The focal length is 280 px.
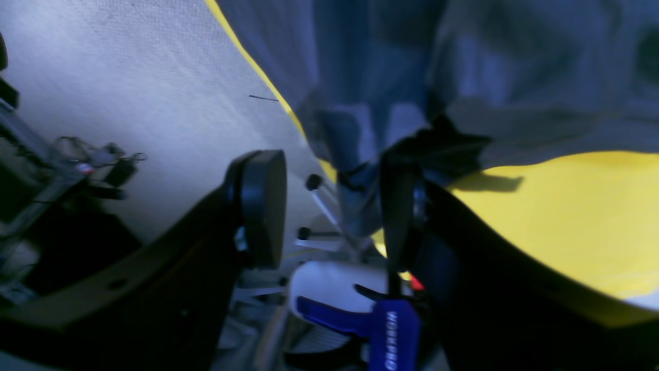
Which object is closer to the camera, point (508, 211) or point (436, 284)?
point (436, 284)

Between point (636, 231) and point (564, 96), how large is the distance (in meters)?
0.131

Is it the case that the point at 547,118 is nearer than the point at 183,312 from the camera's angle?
No

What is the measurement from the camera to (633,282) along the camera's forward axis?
213mm

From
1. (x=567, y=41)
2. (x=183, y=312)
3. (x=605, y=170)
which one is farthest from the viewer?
(x=605, y=170)

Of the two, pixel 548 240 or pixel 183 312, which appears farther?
pixel 548 240

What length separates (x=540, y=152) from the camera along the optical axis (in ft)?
0.447

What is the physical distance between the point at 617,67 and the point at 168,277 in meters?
0.163

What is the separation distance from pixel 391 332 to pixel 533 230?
0.395ft

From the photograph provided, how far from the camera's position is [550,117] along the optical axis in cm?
11.8

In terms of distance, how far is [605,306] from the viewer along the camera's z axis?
0.047 m

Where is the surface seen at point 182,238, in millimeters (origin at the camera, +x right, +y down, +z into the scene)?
(-37, 13, 71)

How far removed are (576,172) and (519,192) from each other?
2.8 cm

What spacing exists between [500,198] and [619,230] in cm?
8.1

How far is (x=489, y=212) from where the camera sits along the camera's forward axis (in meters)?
0.180

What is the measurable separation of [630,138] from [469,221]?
109mm

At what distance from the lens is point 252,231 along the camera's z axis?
0.090 m

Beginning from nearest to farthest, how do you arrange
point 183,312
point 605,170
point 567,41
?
point 183,312 → point 567,41 → point 605,170

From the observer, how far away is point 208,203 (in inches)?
3.40

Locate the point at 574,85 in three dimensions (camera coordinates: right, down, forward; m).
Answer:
(0.095, -0.039, 0.109)

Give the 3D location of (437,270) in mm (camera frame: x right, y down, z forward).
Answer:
(31, 24, 81)

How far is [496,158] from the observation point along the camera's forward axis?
0.137 m

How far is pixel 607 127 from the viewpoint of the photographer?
11.9 cm
